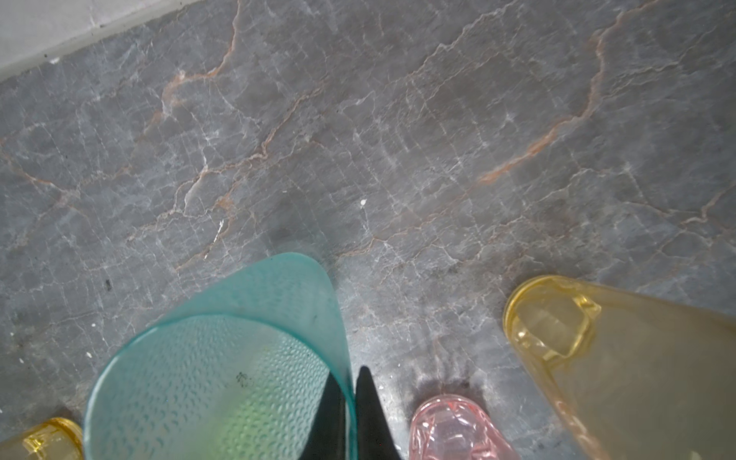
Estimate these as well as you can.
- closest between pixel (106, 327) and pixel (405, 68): pixel (405, 68)
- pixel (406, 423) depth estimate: 0.197 m
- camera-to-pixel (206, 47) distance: 0.188 m
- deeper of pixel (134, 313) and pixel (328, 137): pixel (134, 313)
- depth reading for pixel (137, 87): 0.197 m
